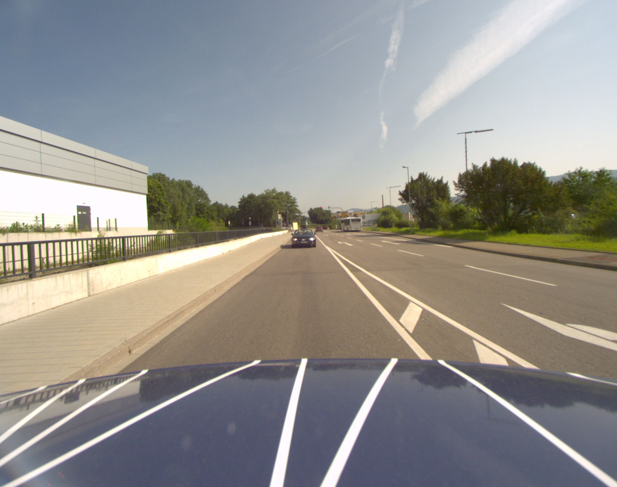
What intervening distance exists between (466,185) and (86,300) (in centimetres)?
2492

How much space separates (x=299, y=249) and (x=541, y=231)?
15.9 m

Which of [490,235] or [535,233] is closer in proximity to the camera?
[535,233]

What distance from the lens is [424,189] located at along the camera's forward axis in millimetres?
31824

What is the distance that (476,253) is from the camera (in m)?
14.2

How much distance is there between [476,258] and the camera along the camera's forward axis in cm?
1205

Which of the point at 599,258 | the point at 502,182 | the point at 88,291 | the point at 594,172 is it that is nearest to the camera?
the point at 88,291

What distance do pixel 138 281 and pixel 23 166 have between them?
16.2m

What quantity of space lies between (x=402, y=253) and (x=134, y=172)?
85.6ft

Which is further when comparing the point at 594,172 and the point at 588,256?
the point at 594,172

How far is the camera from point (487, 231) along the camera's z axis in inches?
911

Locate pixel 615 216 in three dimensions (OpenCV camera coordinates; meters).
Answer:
(14.04, -1.29, 12.32)

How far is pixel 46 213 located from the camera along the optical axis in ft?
57.6

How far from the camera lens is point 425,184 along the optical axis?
33.8 metres

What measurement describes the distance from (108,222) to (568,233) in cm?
3351

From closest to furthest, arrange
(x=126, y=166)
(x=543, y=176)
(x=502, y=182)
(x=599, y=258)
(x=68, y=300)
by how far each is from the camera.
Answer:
(x=68, y=300)
(x=599, y=258)
(x=543, y=176)
(x=502, y=182)
(x=126, y=166)

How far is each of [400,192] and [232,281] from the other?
32783 mm

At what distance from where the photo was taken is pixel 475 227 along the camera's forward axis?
26900mm

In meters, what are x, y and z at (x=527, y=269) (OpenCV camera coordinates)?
(7.43, 0.84, 9.22)

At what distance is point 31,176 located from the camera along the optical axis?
653 inches

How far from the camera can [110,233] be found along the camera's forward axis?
843 inches

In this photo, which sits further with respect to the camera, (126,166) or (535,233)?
(126,166)

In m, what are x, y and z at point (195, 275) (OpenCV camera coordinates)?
(-3.91, 1.07, 9.16)
